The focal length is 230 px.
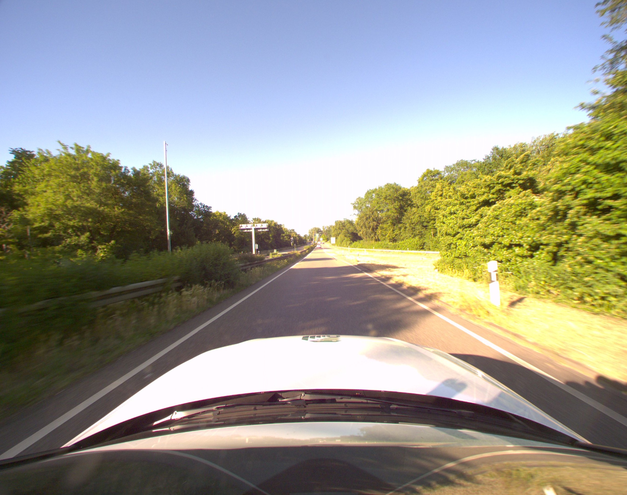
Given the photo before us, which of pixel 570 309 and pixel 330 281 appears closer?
pixel 570 309

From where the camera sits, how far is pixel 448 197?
1468 cm

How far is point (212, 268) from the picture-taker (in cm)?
795

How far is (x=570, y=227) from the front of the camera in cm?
672

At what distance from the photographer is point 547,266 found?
24.2 feet

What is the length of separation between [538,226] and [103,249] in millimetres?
24905

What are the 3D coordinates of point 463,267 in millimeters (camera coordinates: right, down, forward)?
(7836, 1151, 12612)

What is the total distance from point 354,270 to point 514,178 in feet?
30.4

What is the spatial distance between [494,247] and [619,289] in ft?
16.0

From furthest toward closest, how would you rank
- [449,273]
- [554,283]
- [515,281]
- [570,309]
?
[449,273], [515,281], [554,283], [570,309]

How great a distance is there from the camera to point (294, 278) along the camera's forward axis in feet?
39.1

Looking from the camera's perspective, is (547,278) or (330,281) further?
(330,281)

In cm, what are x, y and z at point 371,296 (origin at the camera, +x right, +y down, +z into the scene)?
(166, 155, 731)

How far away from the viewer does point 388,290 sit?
8.10 m

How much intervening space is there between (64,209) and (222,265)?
1375 cm

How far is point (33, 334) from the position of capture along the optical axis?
3.18 meters

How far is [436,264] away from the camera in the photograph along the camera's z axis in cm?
1698

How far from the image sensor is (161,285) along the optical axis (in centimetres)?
581

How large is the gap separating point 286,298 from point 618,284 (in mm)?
7949

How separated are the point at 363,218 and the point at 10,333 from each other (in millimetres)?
75727

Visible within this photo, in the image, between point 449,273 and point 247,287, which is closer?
point 247,287

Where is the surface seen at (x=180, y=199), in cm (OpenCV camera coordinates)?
(-3290, -1095, 5610)

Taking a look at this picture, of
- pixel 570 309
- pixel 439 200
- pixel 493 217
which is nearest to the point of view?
pixel 570 309
